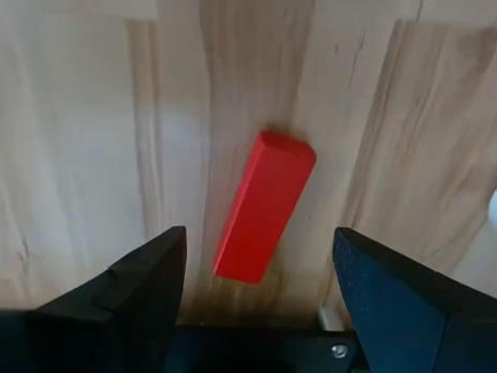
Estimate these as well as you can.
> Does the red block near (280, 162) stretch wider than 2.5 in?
No.
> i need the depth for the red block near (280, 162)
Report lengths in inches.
I'd estimate 5.8 in.
